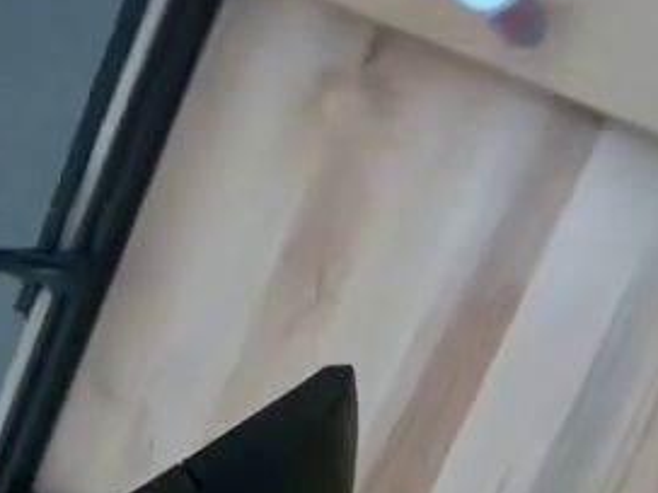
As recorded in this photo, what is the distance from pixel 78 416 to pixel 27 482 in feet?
0.174

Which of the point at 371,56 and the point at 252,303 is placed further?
the point at 252,303

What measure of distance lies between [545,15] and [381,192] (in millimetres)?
126

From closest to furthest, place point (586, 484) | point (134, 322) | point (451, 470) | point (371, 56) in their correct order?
point (586, 484) < point (451, 470) < point (371, 56) < point (134, 322)

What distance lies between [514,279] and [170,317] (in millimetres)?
202

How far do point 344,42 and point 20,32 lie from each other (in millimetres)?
1450

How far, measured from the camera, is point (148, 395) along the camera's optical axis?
0.471 m

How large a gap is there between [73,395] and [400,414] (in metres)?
0.210

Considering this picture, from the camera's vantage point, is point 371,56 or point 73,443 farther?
point 73,443

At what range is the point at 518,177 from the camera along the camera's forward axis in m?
0.379

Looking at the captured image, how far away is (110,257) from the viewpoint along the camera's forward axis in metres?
0.477

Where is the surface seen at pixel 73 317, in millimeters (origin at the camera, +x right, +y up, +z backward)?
(-145, -42, -477)

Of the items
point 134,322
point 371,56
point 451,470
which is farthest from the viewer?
point 134,322

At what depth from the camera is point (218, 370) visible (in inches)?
17.75

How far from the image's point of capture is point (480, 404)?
1.258 feet

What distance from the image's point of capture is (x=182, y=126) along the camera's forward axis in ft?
1.528

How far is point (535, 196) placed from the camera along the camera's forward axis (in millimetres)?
375

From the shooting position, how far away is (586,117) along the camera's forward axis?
1.196ft

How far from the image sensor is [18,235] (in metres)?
1.684

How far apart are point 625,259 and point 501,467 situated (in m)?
0.119

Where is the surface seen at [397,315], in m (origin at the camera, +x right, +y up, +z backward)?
(0.037, -0.036, -0.404)

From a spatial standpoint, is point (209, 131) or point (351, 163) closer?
point (351, 163)

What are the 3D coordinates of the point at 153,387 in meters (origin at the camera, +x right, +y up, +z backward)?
(-0.099, -0.082, -0.470)
